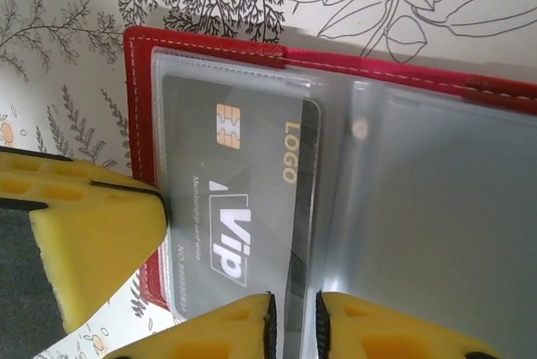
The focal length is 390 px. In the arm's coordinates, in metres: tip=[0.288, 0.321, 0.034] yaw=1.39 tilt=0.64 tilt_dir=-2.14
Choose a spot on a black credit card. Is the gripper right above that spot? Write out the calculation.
Black credit card: pixel (241, 146)
Going straight down, the gripper lands at: (322, 288)
Offset right in the image: about -0.022 m
Offset up in the image: about 0.036 m
Image right, in the arm's axes = (cos(yaw), sin(yaw)) = (cos(1.39), sin(1.39)) = (0.180, 0.984)
Image up, in the arm's axes = (-sin(yaw), cos(yaw)) = (-0.984, 0.180)
Move = offset right * image right + offset up * image up = -0.022 * (0.180, 0.984) + 0.036 * (-0.984, 0.180) = (-0.039, -0.015) m
New position = tip + move = (0.288, 0.321) + (-0.039, -0.015) = (0.249, 0.306) m
Distance to move = sqrt((-0.039)^2 + (-0.015)^2) = 0.042 m
Lined up (within 0.02 m)? 0.042 >= 0.02, so no
